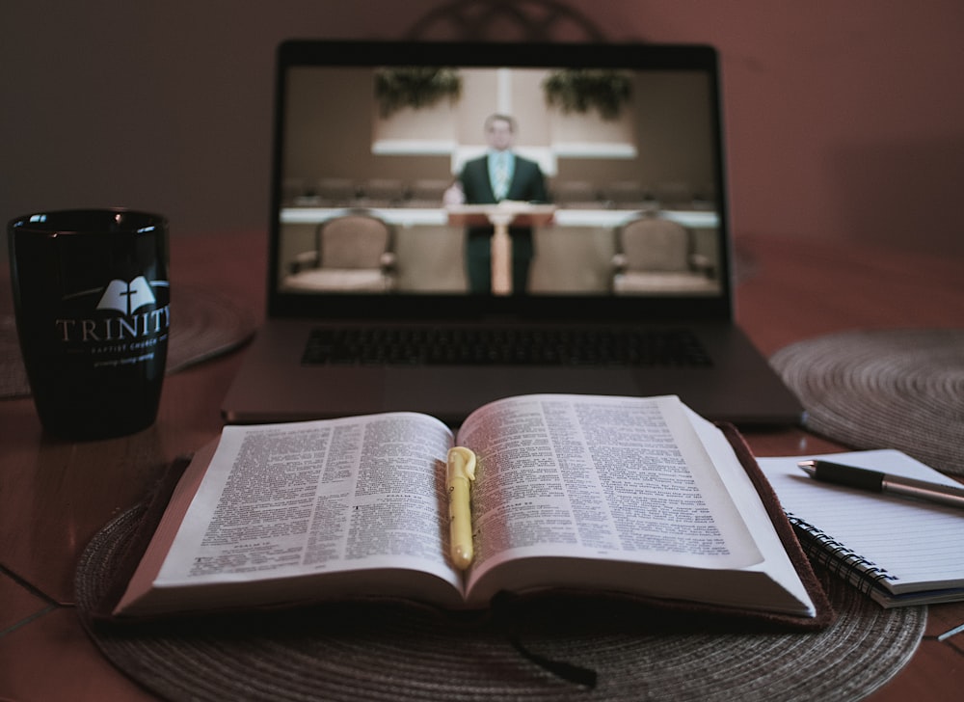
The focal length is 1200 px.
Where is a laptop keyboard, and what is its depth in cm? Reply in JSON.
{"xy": [507, 347], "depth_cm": 82.9}
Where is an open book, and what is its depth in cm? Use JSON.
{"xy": [523, 515], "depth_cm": 55.3}
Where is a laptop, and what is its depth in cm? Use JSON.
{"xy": [526, 247], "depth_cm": 90.1}
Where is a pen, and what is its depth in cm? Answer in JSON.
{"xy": [460, 503], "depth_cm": 56.9}
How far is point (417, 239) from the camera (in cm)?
89.4
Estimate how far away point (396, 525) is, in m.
0.549
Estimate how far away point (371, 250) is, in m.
0.894
